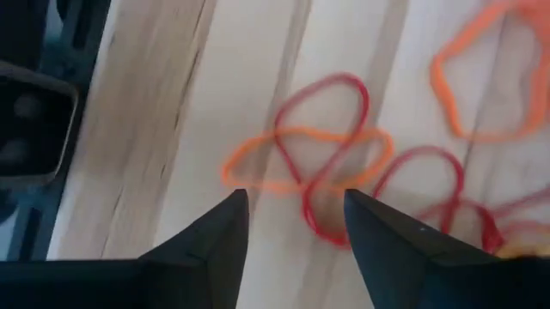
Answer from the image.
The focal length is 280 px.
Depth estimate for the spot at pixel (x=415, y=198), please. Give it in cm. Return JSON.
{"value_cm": 12.8}
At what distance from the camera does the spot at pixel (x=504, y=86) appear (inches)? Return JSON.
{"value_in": 4.9}
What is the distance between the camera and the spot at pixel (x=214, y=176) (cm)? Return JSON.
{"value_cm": 13.2}
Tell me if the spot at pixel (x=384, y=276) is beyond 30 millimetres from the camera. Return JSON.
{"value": true}
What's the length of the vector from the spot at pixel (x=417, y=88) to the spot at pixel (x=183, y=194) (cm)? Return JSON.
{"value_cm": 12.0}
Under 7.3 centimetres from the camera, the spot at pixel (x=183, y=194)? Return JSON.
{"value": false}
